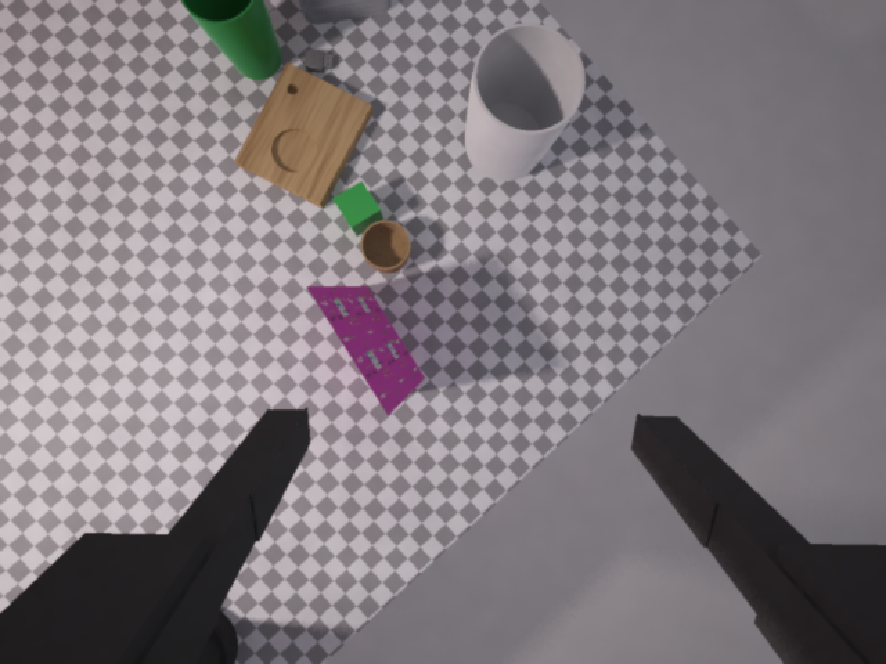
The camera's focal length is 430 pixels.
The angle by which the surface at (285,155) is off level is 0 deg.
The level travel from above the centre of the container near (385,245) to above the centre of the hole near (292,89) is 19.3 cm.
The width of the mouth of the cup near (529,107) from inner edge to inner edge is 8.9 cm.
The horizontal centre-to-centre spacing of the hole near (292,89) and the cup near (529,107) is 22.8 cm.
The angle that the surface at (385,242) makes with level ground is 0 deg.
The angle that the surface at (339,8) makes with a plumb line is 0 deg.
